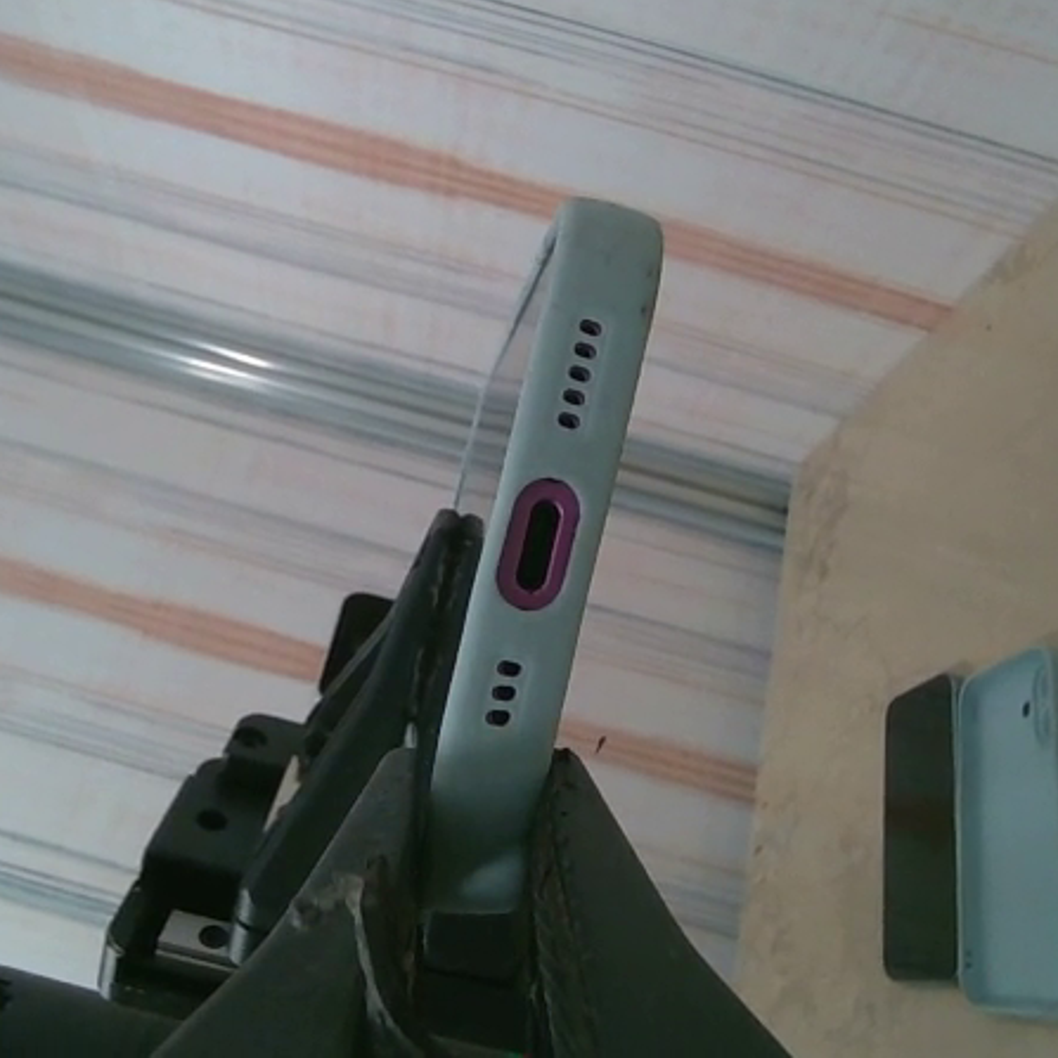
The distance of the pink-rimmed port seen at column 547, row 507 from the phone seen at column 573, row 353 is about 15 millimetres.
The maximum extent of the pink-rimmed port seen at column 547, row 507 is roughly 13 millimetres.
Along the camera's viewing axis, the light blue case seen at column 1021, row 815 is 403 millimetres out.
